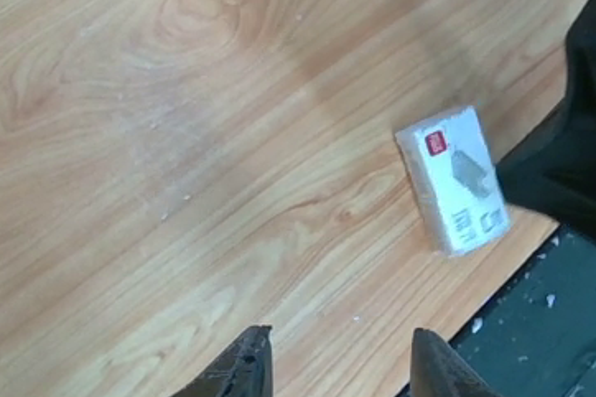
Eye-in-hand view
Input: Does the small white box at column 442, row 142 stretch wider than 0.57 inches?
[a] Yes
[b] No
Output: a
